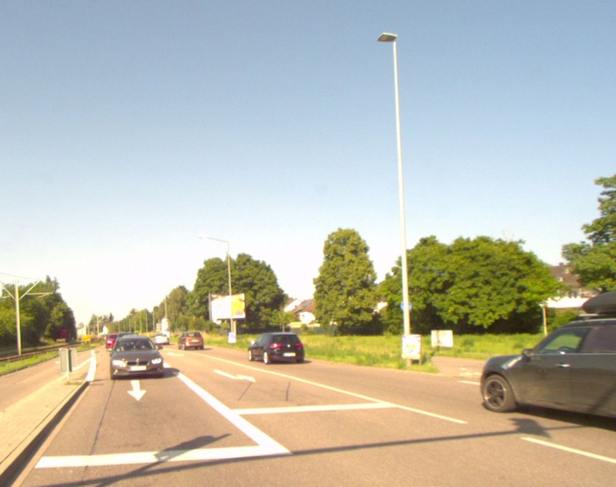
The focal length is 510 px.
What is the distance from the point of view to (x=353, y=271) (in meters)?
71.6

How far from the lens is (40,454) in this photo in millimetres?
6118

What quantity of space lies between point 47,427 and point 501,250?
52.5 metres

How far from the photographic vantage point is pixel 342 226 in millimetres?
75532

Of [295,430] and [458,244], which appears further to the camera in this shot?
[458,244]

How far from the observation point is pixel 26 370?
77.1 feet

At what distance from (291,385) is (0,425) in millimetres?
8243

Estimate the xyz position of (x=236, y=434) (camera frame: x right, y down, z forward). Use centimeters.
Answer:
(-114, 297, 767)

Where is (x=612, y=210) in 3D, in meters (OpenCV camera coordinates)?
(21.77, -1.74, 46.33)

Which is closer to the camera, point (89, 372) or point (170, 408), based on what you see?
point (170, 408)

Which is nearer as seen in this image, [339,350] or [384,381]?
[384,381]

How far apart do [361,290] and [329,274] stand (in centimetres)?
501

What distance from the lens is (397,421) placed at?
29.6 ft

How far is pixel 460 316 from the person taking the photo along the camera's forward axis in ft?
177

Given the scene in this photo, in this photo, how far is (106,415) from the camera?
9295 millimetres

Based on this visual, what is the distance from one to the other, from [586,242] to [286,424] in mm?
44996

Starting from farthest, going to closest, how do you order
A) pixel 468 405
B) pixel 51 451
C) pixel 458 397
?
pixel 458 397, pixel 468 405, pixel 51 451

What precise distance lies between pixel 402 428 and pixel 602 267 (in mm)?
40200

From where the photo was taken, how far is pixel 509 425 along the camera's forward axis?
8.85 m

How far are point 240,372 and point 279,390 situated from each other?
18.9ft

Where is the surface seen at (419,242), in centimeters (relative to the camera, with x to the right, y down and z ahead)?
(1142, 44, 6344)

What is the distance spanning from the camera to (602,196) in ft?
153

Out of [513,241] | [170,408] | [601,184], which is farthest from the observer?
[513,241]
